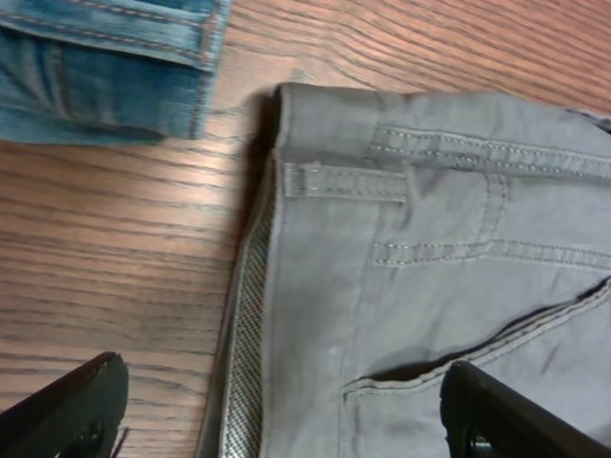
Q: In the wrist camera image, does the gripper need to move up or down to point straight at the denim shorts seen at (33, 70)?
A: up
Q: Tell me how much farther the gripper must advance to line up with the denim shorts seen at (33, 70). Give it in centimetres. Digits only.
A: 3.4
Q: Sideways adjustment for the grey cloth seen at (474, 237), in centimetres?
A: 7.6 to the right
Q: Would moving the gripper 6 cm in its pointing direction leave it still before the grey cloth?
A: yes
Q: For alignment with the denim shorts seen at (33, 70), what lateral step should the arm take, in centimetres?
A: 6.0 to the left
